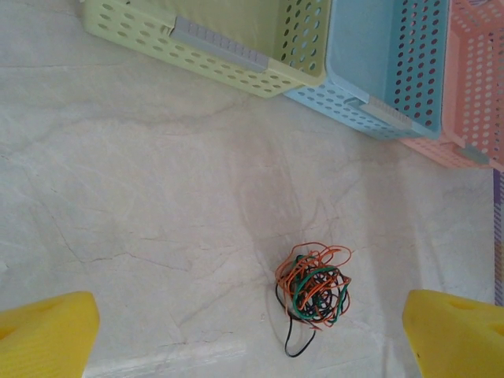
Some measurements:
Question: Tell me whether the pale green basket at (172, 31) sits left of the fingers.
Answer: yes

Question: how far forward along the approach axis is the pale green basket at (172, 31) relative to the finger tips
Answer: 0.177m

